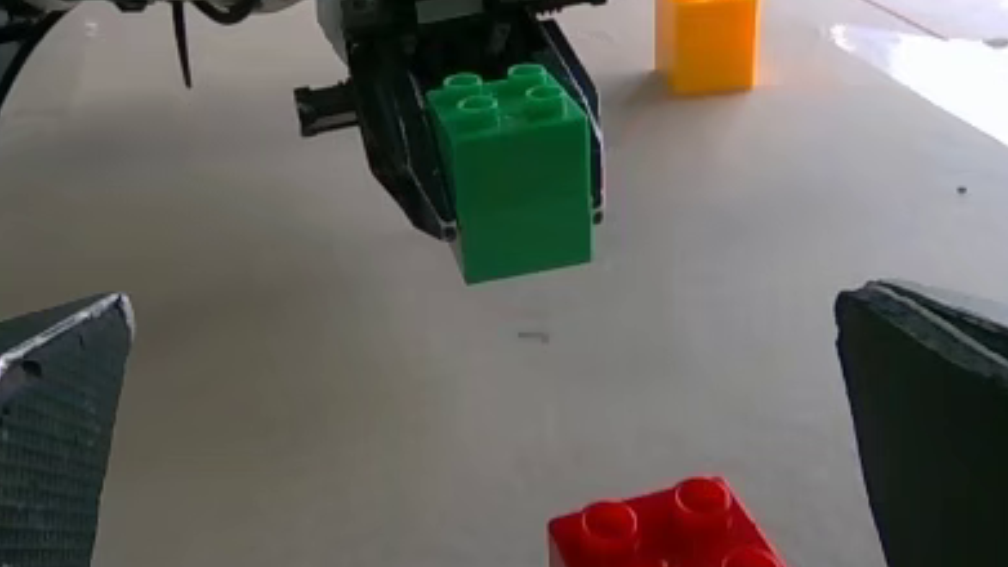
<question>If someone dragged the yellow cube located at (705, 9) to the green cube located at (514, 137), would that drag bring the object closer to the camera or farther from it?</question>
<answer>Closer.</answer>
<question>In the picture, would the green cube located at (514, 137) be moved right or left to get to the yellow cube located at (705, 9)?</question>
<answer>Right.</answer>
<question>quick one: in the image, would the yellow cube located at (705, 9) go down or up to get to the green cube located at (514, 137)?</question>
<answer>Down.</answer>
